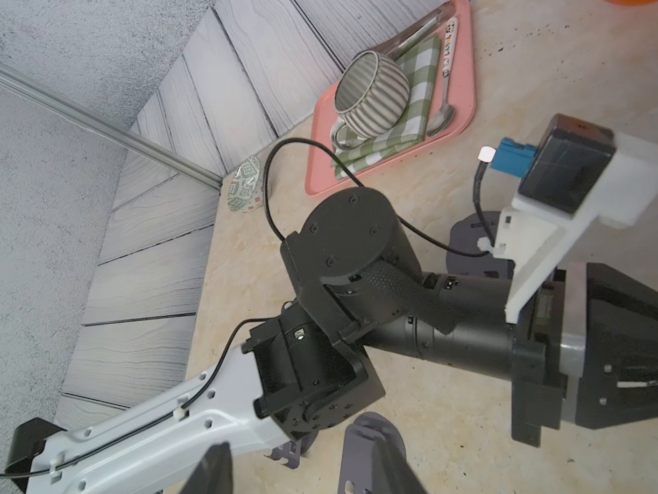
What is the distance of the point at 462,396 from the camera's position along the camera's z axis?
1.202 feet

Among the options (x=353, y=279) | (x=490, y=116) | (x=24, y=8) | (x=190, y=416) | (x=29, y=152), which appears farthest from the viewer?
(x=29, y=152)

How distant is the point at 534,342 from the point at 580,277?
45mm

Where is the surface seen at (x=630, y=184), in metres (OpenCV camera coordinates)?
(0.124, -0.024, 0.160)

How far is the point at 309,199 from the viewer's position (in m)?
0.639

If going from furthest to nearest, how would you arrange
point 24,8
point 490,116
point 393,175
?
1. point 24,8
2. point 393,175
3. point 490,116

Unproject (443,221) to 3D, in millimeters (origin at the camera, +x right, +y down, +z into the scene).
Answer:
(133, -28, 440)

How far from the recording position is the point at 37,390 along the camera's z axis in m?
0.648

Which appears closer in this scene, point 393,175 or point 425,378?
point 425,378

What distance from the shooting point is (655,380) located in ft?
0.594

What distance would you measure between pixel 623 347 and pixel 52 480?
33.2 cm

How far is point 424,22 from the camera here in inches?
21.03

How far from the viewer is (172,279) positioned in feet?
2.817

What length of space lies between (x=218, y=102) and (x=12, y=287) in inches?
20.60

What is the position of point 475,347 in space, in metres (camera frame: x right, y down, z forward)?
(0.082, 0.054, 0.214)

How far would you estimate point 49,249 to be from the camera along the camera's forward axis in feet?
2.295

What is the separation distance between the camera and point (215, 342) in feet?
2.367

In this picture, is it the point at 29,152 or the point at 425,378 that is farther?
the point at 29,152

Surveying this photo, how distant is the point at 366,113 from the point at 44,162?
27.10 inches

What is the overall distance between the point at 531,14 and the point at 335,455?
540 mm

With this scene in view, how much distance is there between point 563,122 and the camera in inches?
6.84

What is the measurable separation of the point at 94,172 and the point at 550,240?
89.2 centimetres

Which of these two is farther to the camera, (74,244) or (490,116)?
(74,244)
